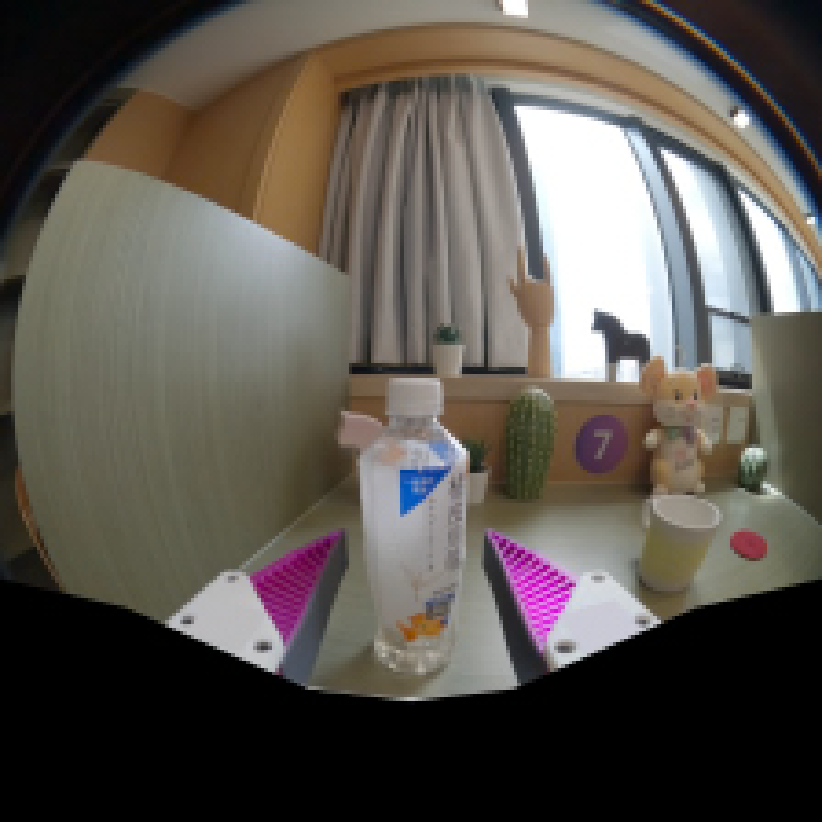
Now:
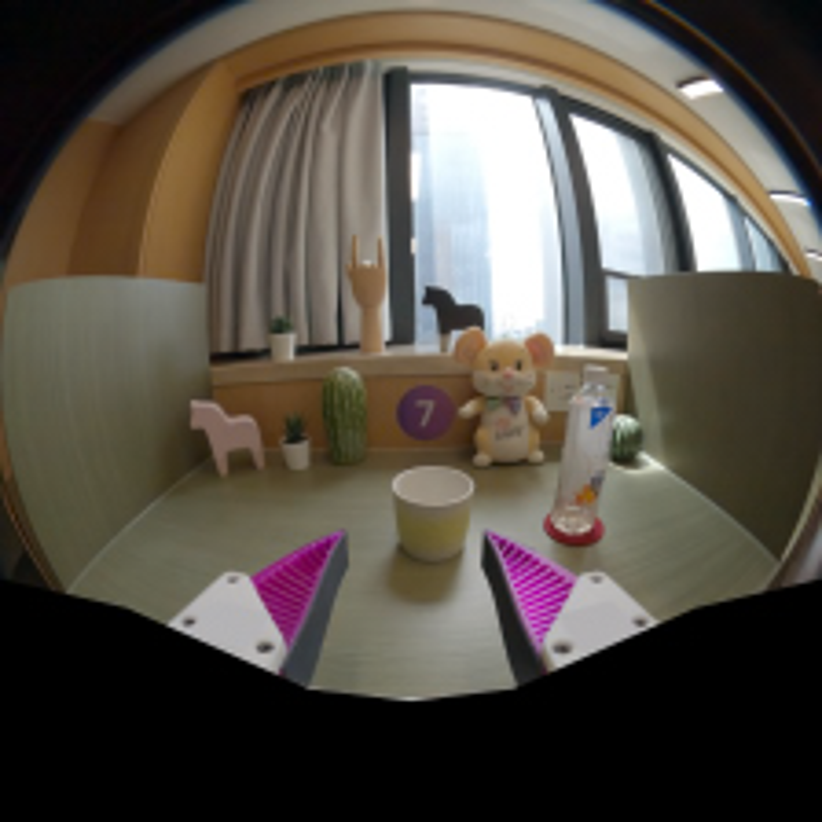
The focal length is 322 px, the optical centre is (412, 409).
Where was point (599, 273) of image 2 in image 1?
[704, 310]
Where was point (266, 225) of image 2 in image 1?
[398, 230]
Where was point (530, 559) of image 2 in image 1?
on the gripper
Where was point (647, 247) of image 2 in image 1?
[731, 283]
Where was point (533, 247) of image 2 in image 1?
[647, 282]
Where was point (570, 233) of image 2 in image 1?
[678, 268]
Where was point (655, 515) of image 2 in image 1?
[786, 529]
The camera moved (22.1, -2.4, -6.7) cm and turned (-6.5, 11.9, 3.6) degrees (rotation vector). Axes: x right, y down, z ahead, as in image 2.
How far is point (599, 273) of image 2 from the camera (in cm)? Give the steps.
Same point in image 1: (704, 310)
Lens distortion: too large to triangulate
Estimated depth ≈ 106.7 cm
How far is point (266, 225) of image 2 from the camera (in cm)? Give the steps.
Same point in image 1: (398, 230)
Lens distortion: too large to triangulate
Estimated depth ≈ 81.1 cm
